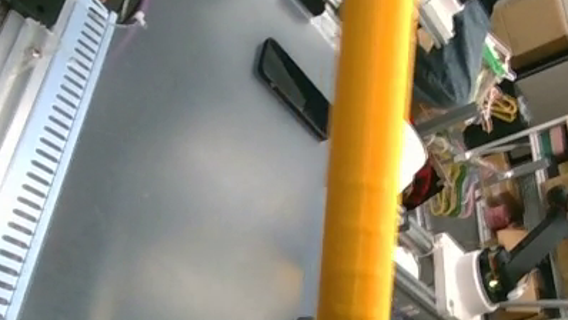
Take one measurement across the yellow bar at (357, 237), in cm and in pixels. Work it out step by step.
True size ≈ 1.0 cm
Edge pixels: (324, 235), (394, 241)
Apparent size = √((394 − 324)² + (241 − 235)²) = 70 px
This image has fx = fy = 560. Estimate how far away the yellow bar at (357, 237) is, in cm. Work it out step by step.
Distance from the camera = focal length × true size / apparent size = 560 × 1.0 / 70 = 8.0 cm
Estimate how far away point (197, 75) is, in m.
0.612
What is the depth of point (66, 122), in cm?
45.4
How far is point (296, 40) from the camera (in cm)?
81.5
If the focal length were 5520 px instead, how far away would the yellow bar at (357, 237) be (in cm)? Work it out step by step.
Distance from the camera = focal length × true size / apparent size = 5520 × 1.0 / 70 = 78.9 cm
